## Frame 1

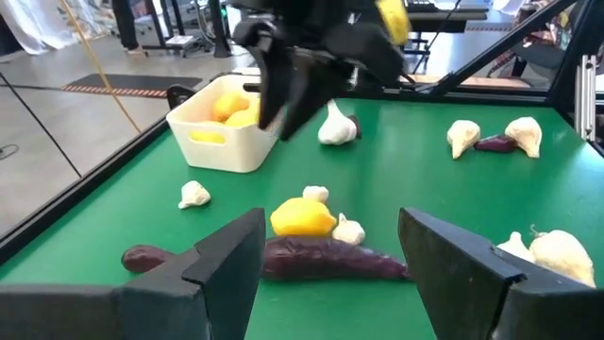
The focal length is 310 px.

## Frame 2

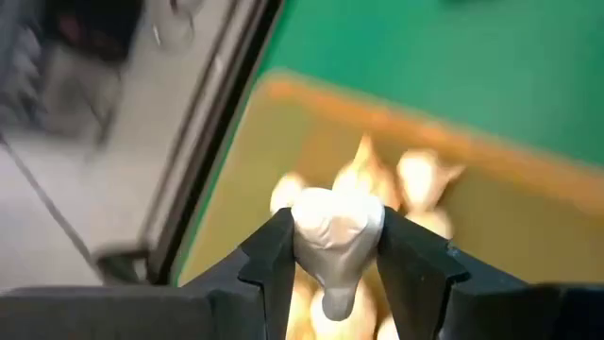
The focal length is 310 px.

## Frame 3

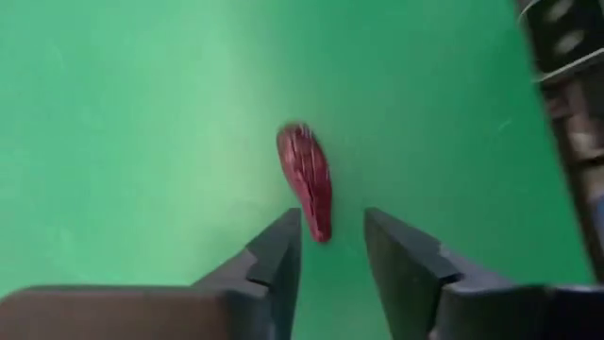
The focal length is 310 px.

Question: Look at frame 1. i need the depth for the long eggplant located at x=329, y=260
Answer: Measured from the camera, the long eggplant located at x=329, y=260 is 30.0 centimeters away.

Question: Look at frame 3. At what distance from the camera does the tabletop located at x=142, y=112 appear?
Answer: By my estimate, the tabletop located at x=142, y=112 is 17.5 centimeters from the camera.

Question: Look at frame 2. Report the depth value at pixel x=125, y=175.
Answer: The distance between the lens and pixel x=125, y=175 is 190.7 centimeters.

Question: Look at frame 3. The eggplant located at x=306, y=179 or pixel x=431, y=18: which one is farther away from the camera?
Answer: From the camera's viewpoint, the farther of the eggplant located at x=306, y=179 and pixel x=431, y=18 is pixel x=431, y=18.

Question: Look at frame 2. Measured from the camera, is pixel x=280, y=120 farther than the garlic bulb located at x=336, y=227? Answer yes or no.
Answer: yes

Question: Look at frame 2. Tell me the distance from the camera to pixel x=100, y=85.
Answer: The distance from the camera to pixel x=100, y=85 comes out to 218.3 centimeters.

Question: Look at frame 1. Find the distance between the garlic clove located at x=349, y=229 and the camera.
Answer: Measured from the camera, the garlic clove located at x=349, y=229 is 33.5 centimeters away.

